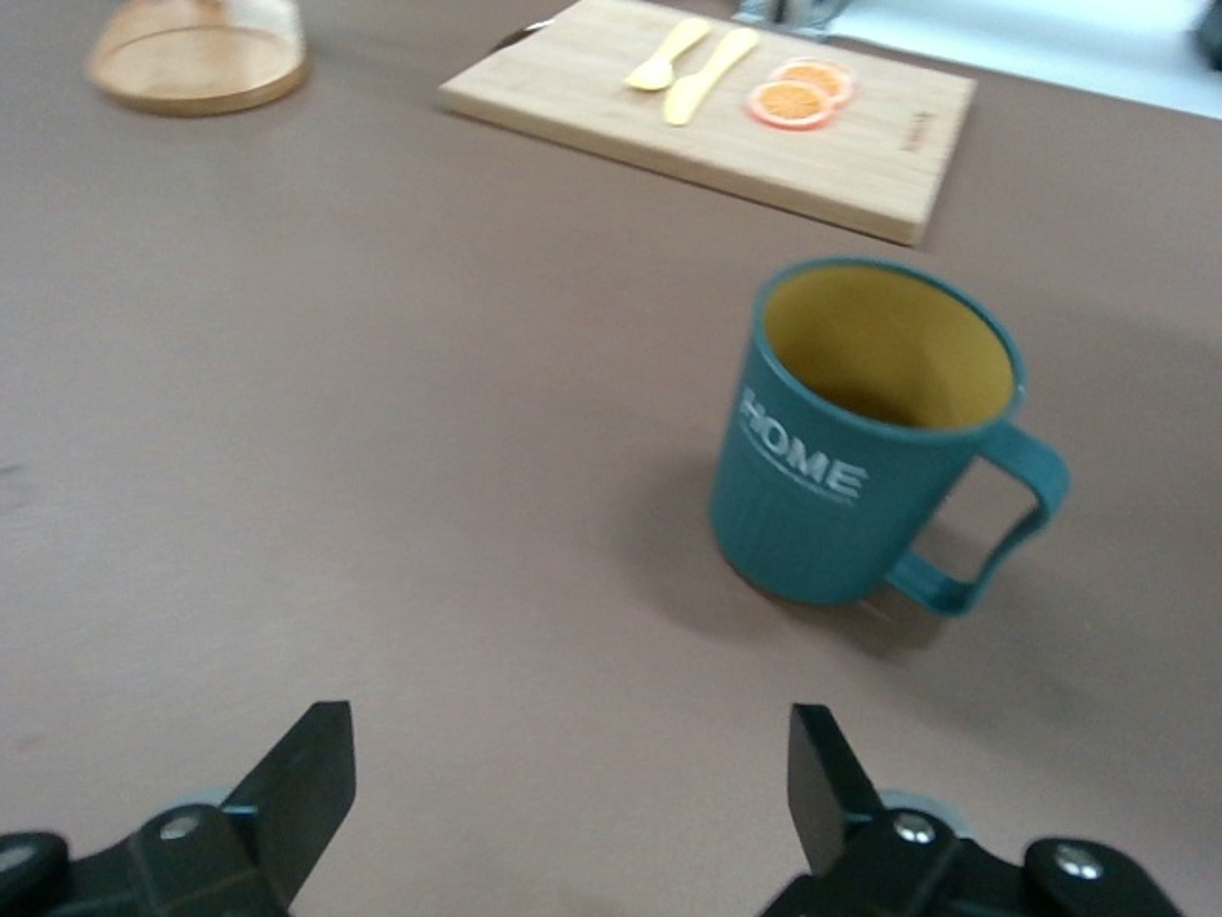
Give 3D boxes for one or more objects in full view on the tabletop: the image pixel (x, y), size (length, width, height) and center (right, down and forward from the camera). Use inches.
1. teal mug: [867, 388], [4.1, 2.9, 3.8], [3.5, 0.1, 9.9] in

